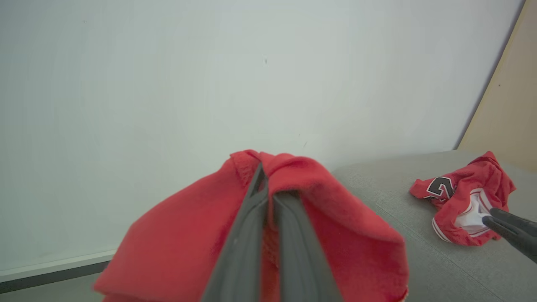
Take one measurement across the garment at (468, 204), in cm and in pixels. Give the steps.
True size ≈ 14.4 cm
Opposite edges: (455, 171), (484, 243)
Size in the image = √((484 - 455)² + (243 - 171)²) = 78 px
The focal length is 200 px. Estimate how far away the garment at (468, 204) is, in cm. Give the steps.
Distance from the camera = focal length × true size / size in the image = 200 × 14.4 / 78 = 36.9 cm
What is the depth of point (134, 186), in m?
0.486
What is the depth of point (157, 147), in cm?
47.3
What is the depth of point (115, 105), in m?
0.401
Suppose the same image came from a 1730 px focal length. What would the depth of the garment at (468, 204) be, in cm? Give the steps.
Distance from the camera = focal length × true size / size in the image = 1730 × 14.4 / 78 = 319.4 cm
